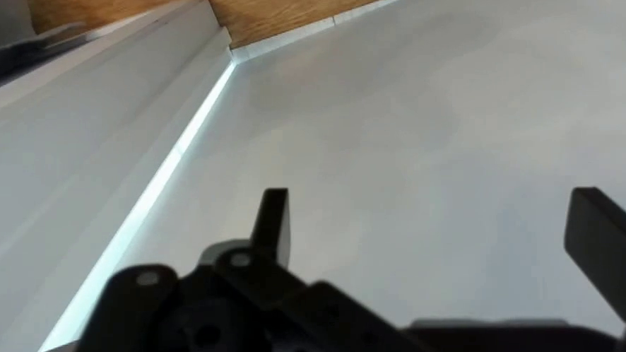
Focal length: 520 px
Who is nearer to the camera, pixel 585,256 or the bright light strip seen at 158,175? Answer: Pixel 585,256 is closer.
